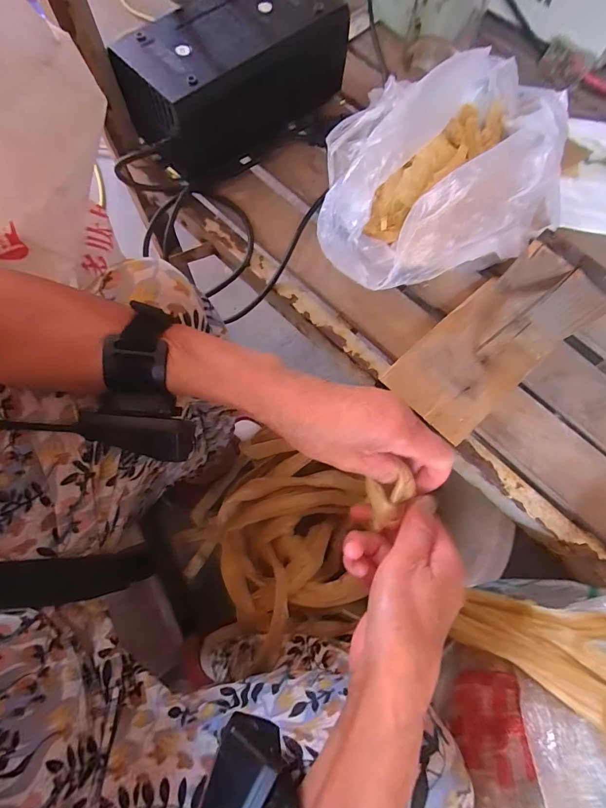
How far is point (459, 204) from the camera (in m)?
0.317
